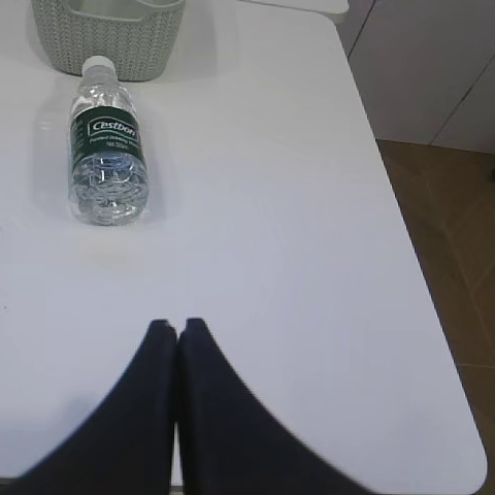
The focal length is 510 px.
> Along the approach direction, how far is the basket at (110,35) past the fingertips? Use centimetres. A rough figure will do. Just the number.
42
> which direction should the robot hand go, and how much, to face the basket at (110,35) straight on
Use centimetres. A rough figure will do. Just the number. Positive means right and up.
(-5, 4)
